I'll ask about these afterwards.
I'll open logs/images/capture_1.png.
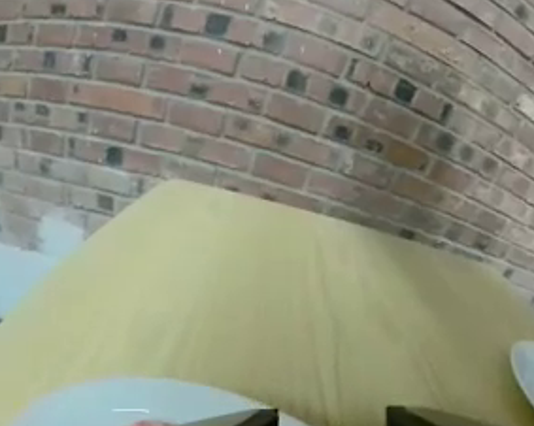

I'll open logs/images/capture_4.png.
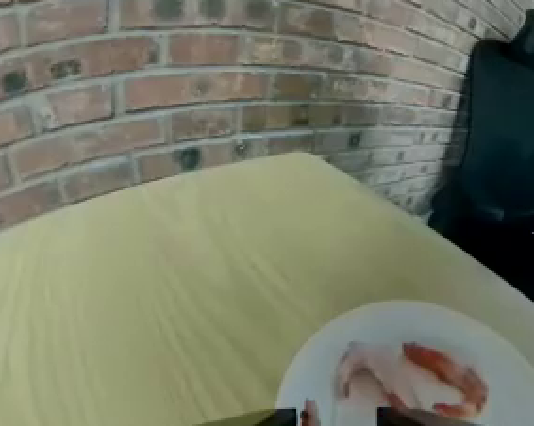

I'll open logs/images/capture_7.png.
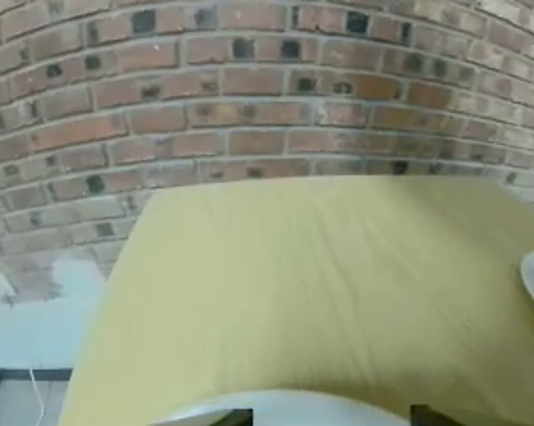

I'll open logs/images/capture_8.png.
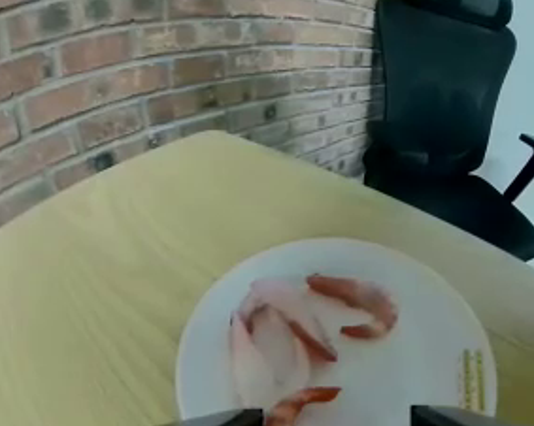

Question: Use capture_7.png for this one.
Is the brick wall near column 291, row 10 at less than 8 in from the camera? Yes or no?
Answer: No.

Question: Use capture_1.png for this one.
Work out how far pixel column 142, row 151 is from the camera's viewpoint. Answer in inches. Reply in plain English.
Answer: Looks like 24.3 in.

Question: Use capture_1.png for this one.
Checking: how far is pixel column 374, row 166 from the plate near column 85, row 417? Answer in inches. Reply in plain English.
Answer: Best guess: 23.8 in.

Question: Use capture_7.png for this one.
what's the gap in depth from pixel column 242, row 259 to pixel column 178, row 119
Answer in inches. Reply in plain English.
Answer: 11.8 in more distance.

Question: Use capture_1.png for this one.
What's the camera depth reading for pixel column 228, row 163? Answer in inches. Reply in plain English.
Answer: Approximately 24.1 in.

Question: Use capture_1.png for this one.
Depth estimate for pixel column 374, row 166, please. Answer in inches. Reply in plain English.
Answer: I'd estimate 22.9 in.

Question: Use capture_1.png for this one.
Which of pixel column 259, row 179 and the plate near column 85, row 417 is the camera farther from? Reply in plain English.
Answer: My answer is pixel column 259, row 179.

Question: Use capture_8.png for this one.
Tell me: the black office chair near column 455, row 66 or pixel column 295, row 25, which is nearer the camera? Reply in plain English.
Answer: Pixel column 295, row 25, it seems.

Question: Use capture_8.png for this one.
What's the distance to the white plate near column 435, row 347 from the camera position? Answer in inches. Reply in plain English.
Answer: About 4.6 in.

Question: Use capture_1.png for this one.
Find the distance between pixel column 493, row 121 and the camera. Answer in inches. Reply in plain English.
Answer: The depth is 20.0 in.

